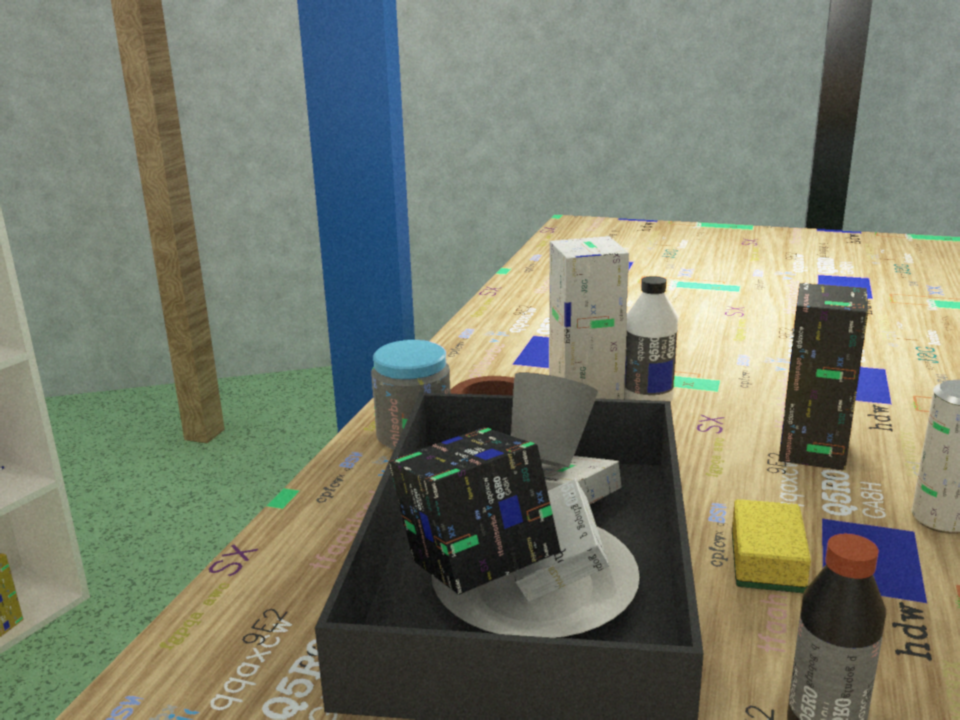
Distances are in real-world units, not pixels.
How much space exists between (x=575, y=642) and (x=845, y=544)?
0.605ft

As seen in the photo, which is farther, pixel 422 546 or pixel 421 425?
pixel 421 425

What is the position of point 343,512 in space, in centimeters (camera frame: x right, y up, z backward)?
(-13.3, -14.9, -91.0)

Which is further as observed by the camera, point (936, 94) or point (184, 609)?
point (936, 94)

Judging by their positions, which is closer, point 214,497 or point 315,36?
point 315,36

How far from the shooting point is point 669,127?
347.0 cm

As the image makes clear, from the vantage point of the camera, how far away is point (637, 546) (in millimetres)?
840

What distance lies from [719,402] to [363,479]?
1.439 feet

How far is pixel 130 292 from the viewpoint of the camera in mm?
3254

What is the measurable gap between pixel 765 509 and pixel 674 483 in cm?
9.8

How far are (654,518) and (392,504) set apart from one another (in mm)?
248

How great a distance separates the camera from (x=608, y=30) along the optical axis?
328.3 cm

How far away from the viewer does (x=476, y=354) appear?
127.0 centimetres

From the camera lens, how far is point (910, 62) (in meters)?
3.59

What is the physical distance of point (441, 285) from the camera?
350.3 cm

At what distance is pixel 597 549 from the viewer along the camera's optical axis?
0.74 m

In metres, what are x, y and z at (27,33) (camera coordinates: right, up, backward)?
(-1.399, 1.010, -2.886)
